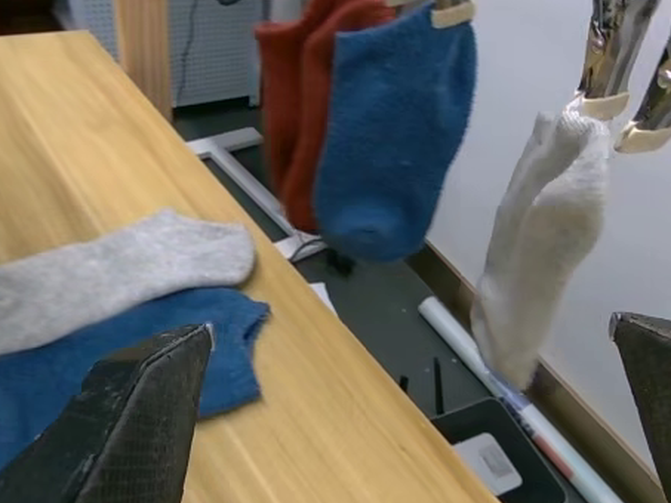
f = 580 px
If you measured from the camera, would point (631, 34) or point (233, 308) be closer? Reply in plain English. Going with point (631, 34).
If you measured from the camera, would point (145, 392) or point (277, 478) be closer? Reply in plain English. Going with point (145, 392).
If you measured from the camera, would point (108, 215) or point (154, 462) be closer? Reply in plain English. Going with point (154, 462).
